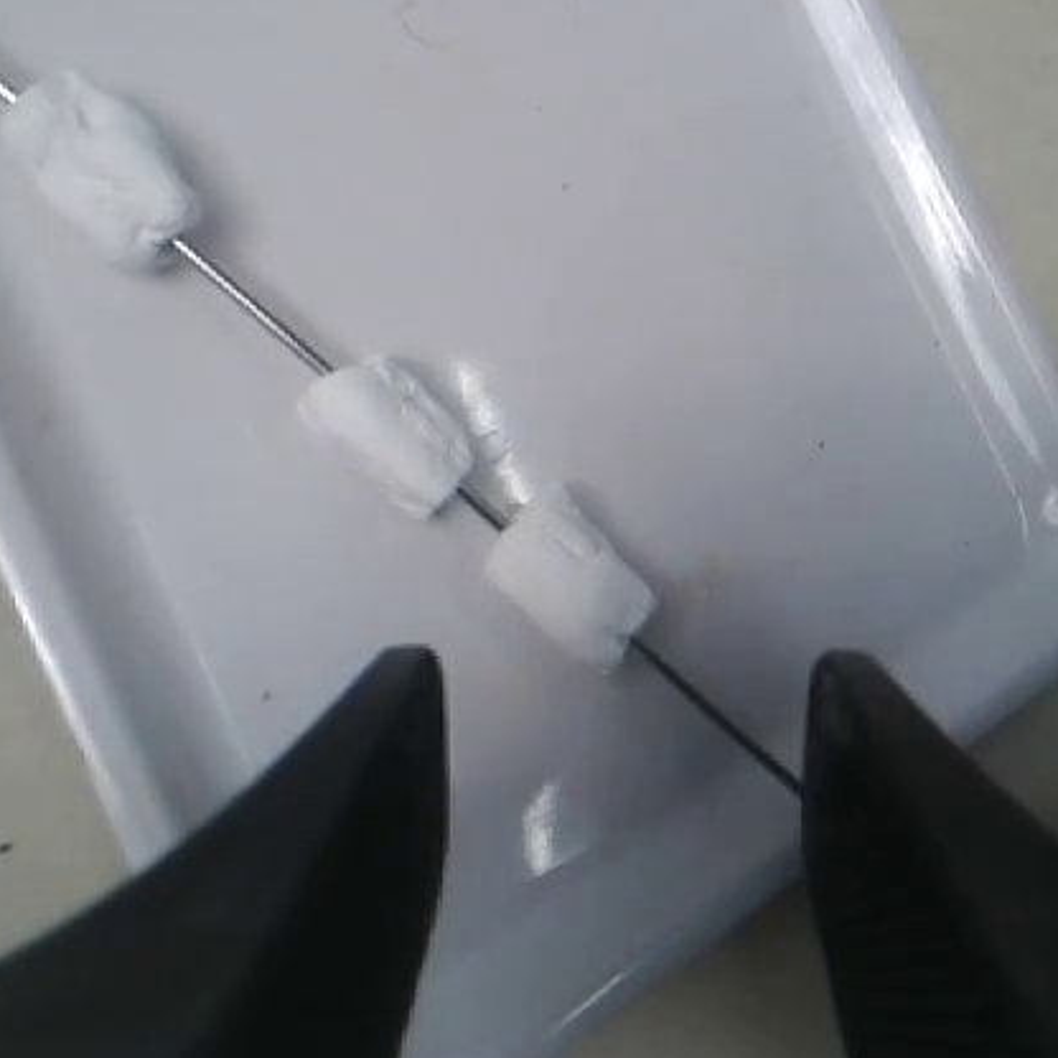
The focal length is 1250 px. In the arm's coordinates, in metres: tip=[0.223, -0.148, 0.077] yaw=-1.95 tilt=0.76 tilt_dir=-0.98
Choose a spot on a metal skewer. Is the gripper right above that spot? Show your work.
Metal skewer: at (242, 296)
Going straight down, the gripper lands at: (380, 728)
Gap right in the picture ≈ -0.025 m
Gap up in the picture ≈ 0.064 m
Picture right, in the arm's axes = (cos(yaw), sin(yaw)) = (cos(-1.95), sin(-1.95)) = (-0.370, -0.929)
Picture up, in the arm's axes = (-sin(yaw), cos(yaw)) = (0.929, -0.370)
Move = gap right × picture right + gap up × picture up = -0.025 × (-0.370, -0.929) + 0.064 × (0.929, -0.370) = (0.069, 0.000) m
Goal = tip + move = (0.223, -0.148) + (0.069, 0.000) = (0.292, -0.148) m
Length of the move = √(0.069² + 0.000²) = 0.069 m
Lined up (within 0.02 m)? 0.069 ≥ 0.02, so no
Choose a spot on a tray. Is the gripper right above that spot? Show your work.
Tray: at (558, 128)
Going straight down, the gripper lands at: (380, 728)
Gap right in the picture ≈ 0.029 m
Gap up in the picture ≈ 0.105 m
Picture right, in the arm's axes = (cos(yaw), sin(yaw)) = (cos(-1.95), sin(-1.95)) = (-0.370, -0.929)
Picture up, in the arm's axes = (-sin(yaw), cos(yaw)) = (0.929, -0.370)
Move = gap right × picture right + gap up × picture up = 0.029 × (-0.370, -0.929) + 0.105 × (0.929, -0.370) = (0.087, -0.066) m
Goal = tip + move = (0.223, -0.148) + (0.087, -0.066) = (0.310, -0.214) m
Length of the move = √(0.087² + (-0.066)²) = 0.109 m
Lined up (within 0.02 m)? 0.109 ≥ 0.02, so no
